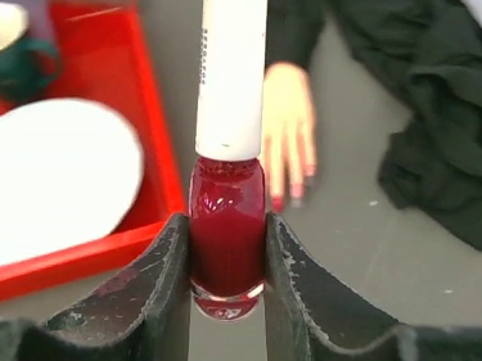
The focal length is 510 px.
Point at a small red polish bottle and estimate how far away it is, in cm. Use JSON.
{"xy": [228, 216], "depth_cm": 11.7}
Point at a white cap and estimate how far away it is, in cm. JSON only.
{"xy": [233, 62], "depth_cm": 11.3}
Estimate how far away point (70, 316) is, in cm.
7.9
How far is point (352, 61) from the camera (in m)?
0.658
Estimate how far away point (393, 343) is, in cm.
3.8
